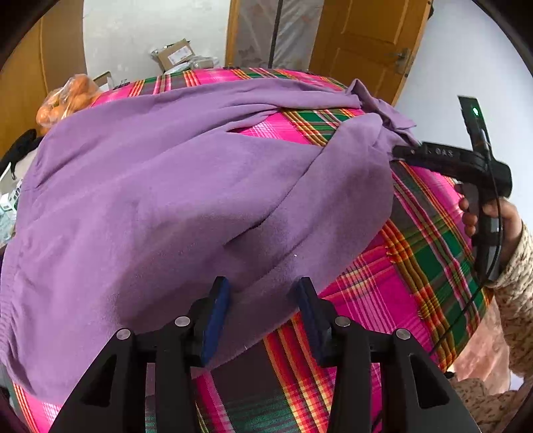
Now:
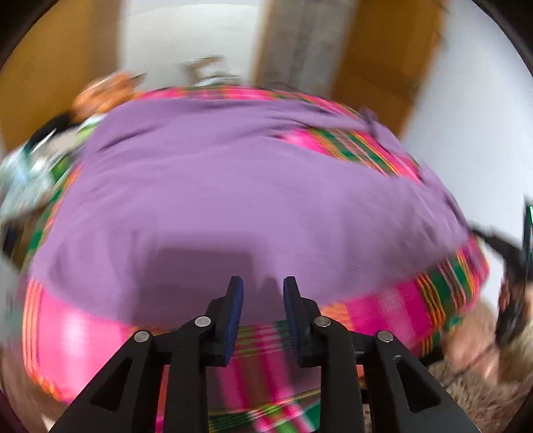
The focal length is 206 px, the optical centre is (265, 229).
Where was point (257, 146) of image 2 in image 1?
[206, 150]
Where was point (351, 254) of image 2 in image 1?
hidden
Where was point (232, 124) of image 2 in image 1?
[179, 121]
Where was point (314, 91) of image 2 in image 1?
[294, 65]
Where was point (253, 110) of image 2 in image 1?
[211, 97]
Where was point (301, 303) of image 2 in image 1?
on the gripper
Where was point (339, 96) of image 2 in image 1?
[322, 68]
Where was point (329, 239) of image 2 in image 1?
hidden
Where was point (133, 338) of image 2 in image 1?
on the gripper
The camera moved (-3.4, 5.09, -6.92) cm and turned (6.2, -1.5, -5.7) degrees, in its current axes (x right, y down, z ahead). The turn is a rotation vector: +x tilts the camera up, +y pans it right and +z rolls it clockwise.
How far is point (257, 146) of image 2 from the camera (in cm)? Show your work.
In image 1: (206, 150)
Lens distortion: too large to triangulate
Depth by eye ≈ 25.7 cm
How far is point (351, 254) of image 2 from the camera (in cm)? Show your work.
In image 1: hidden, so can't triangulate
Depth by eye ≈ 18.5 cm
